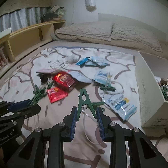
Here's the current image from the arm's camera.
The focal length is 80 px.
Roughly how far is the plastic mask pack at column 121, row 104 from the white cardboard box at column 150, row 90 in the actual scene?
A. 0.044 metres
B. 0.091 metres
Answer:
B.
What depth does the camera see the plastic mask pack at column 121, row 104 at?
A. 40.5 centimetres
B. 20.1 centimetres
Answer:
B.
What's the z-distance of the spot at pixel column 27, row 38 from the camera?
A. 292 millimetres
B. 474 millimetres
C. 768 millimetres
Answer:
C.
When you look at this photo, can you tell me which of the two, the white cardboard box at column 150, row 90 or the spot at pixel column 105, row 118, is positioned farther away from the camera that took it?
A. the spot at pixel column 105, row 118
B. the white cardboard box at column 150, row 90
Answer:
B.
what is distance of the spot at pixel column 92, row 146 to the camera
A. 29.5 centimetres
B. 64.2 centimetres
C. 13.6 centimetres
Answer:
C.
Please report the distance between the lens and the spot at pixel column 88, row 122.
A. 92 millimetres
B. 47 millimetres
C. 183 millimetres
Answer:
C.
